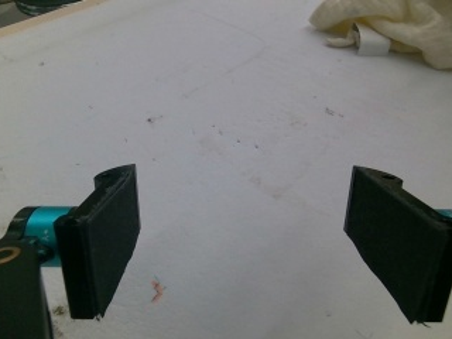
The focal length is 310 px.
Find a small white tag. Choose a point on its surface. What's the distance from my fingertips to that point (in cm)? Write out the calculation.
Where the fingertips would meet: at (239, 189), depth: about 11.4 cm
Small white tag: at (372, 43), depth: about 30.5 cm
Ahead = object depth - fingertip depth = 30.5 - 11.4 = 19.1 cm
Right of the fingertips: about 14.9 cm
Down from the fingertips: about -13.4 cm
Straight-line distance = sqrt(ahead^2 + right^2 + down^2) = sqrt(19.1^2 + 14.9^2 + (-13.4)^2) = 27.7 cm
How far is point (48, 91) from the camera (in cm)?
28.2
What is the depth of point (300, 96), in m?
0.267
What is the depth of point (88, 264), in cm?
7.1
